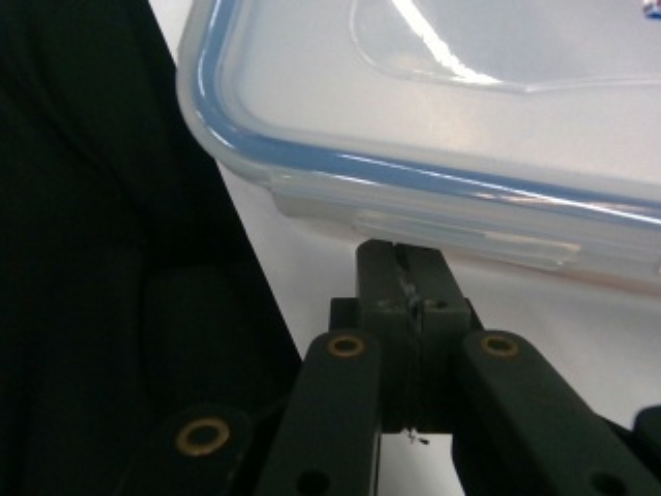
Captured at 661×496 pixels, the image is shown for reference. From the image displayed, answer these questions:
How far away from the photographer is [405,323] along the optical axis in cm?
8.0

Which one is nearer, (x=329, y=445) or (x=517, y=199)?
(x=329, y=445)

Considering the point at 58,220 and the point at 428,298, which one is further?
the point at 58,220

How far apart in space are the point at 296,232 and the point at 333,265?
17 millimetres

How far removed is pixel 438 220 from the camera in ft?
0.300

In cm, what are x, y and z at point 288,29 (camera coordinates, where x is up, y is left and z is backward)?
(7.7, 1.5, -15.9)

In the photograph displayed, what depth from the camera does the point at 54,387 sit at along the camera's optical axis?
0.205 m

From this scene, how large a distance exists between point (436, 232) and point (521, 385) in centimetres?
4.2

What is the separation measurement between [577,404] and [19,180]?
0.858 ft

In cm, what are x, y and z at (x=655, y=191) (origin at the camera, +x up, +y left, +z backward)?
(1.9, -10.7, -14.0)

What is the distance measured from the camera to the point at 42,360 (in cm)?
20.9

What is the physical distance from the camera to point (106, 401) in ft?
0.667

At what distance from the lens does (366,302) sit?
0.085 m

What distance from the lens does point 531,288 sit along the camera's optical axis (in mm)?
137

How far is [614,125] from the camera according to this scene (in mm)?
146

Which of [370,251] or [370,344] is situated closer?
[370,344]
